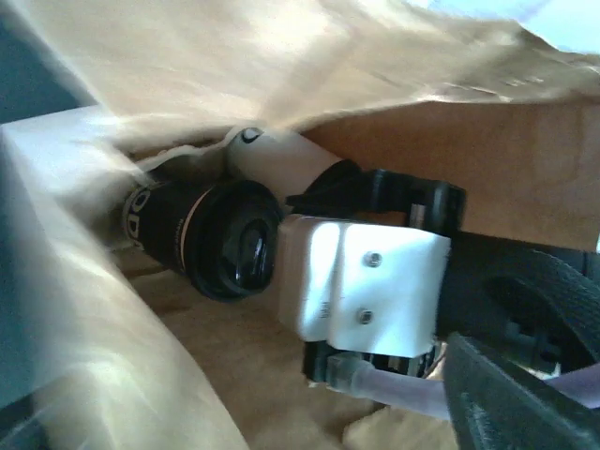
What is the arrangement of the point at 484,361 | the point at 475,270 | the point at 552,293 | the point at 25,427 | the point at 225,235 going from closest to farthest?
the point at 25,427 → the point at 484,361 → the point at 552,293 → the point at 475,270 → the point at 225,235

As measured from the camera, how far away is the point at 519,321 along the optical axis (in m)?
0.143

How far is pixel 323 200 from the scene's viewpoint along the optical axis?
0.197 m

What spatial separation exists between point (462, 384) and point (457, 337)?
0.035 feet

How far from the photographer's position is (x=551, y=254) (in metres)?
0.147

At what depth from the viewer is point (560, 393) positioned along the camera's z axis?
0.063m

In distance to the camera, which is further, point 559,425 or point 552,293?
point 552,293

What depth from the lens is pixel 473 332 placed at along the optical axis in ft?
0.494

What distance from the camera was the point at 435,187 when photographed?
0.534 feet

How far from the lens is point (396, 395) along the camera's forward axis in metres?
0.133

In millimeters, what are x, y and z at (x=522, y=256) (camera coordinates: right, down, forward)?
(88, 11, 144)

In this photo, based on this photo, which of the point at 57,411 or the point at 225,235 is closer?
the point at 57,411

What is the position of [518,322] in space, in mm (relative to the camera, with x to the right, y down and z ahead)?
(86, 37, 143)

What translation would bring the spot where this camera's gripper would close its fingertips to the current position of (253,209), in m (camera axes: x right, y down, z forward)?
(-0.033, -0.046, 0.153)

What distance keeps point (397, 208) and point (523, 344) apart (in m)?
0.077

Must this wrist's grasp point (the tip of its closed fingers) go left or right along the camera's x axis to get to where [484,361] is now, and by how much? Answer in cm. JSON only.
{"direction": "right", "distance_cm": 3.7}

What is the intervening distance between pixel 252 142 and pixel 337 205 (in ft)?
0.470

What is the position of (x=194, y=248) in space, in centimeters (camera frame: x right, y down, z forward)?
(-6.8, 1.3, 23.4)

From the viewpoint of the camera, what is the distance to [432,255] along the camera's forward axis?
0.152 m

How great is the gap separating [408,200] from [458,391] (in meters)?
0.103

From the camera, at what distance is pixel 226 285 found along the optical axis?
0.791 ft

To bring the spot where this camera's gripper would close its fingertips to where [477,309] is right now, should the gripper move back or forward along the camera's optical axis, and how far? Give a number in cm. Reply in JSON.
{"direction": "forward", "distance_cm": 5.5}

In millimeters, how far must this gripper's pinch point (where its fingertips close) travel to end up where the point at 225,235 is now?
152

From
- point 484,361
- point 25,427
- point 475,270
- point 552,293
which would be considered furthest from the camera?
point 475,270

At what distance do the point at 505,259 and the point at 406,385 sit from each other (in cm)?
6.5
